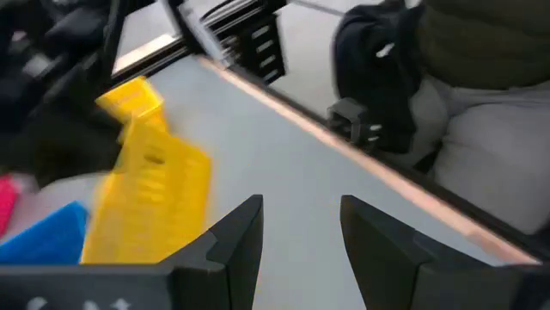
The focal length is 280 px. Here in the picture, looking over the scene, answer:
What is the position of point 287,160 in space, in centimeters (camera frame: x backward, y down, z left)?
(-40.5, 0.4, -1.5)

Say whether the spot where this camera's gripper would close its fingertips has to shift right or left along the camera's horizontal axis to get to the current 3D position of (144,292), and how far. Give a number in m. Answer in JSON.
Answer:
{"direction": "left", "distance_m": 0.027}

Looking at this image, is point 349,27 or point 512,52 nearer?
point 512,52

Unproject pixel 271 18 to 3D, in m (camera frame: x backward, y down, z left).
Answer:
(-0.730, -0.366, 0.017)

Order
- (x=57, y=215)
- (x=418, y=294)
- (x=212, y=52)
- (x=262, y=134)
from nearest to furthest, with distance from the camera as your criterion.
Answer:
1. (x=418, y=294)
2. (x=57, y=215)
3. (x=262, y=134)
4. (x=212, y=52)

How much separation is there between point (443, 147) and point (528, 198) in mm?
189

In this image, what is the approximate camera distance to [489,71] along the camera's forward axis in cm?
57.0

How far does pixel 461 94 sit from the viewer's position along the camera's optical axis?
0.627 metres

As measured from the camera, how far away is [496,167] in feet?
1.798

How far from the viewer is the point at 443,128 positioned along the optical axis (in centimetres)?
65.6

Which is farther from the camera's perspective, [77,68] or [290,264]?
[290,264]

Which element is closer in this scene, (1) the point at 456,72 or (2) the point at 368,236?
(2) the point at 368,236

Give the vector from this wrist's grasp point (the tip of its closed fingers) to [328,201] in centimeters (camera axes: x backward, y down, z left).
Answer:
(-24.5, 3.6, -5.5)

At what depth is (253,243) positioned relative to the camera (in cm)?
8.3

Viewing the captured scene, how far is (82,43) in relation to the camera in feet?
0.679

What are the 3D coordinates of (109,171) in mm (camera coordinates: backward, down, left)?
(-191, 10, 116)

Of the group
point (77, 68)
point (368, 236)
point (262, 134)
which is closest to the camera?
point (368, 236)

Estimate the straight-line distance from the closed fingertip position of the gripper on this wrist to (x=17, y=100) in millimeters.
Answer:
180

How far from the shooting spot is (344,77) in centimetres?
67.2

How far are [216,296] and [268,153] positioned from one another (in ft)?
1.204

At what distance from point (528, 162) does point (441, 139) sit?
17.2 centimetres

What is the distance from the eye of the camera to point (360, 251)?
0.085m

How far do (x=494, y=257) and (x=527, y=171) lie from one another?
1.153ft

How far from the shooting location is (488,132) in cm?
57.6

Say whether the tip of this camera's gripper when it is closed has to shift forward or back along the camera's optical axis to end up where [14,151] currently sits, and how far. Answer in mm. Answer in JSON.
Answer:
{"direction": "forward", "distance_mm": 46}

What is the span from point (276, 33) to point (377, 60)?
0.926ft

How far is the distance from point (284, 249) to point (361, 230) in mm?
256
